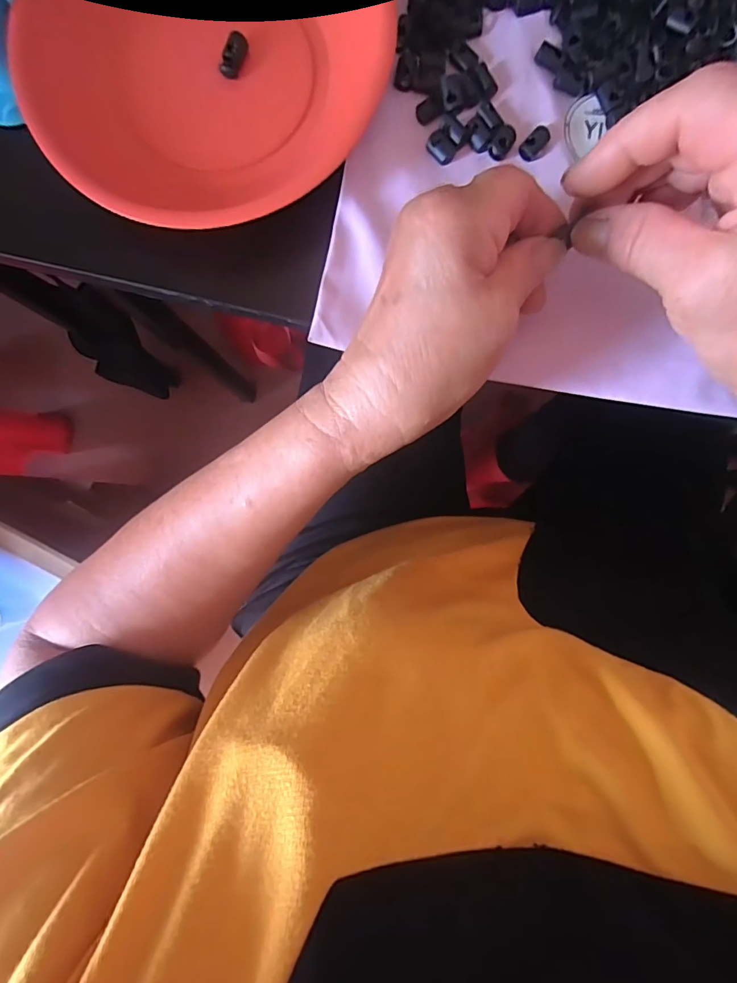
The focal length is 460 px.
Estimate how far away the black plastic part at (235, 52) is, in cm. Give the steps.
Endpoints: (240, 31), (225, 78)
True span ≈ 2.7 cm
Apparent span = √((240 − 225)² + (78 − 31)²) = 49 px
Distance from the camera = focal length × true span / apparent span = 460 × 2.7 / 49 = 25.3 cm
